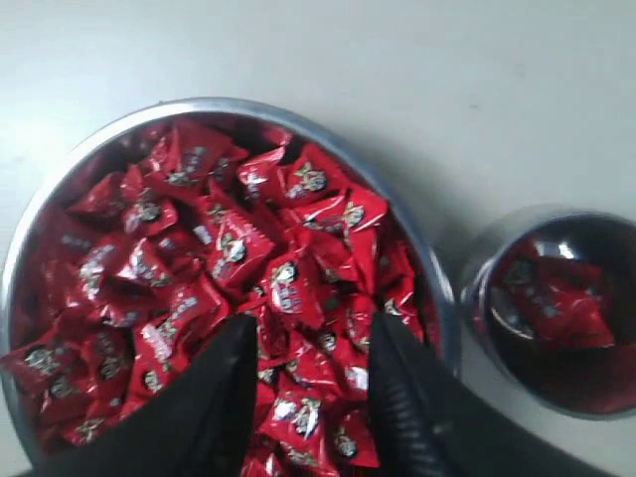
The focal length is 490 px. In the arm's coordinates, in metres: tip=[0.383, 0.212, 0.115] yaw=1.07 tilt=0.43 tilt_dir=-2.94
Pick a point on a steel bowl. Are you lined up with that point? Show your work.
Steel bowl: at (95, 156)
Where the gripper would land: (378, 281)
Error right in the picture ≈ -0.146 m
Error up in the picture ≈ 0.057 m
Picture right, in the arm's axes = (cos(yaw), sin(yaw)) = (cos(1.07), sin(1.07)) = (0.480, 0.877)
Picture up, in the arm's axes = (-sin(yaw), cos(yaw)) = (-0.877, 0.480)
Move = error right × picture right + error up × picture up = -0.146 × (0.480, 0.877) + 0.057 × (-0.877, 0.480) = (-0.120, -0.101) m
Target = tip + move = (0.383, 0.212) + (-0.120, -0.101) = (0.263, 0.111) m
Distance to move = √((-0.120)² + (-0.101)²) = 0.157 m
Lined up (within 0.02 m)? 0.157 ≥ 0.02, so no
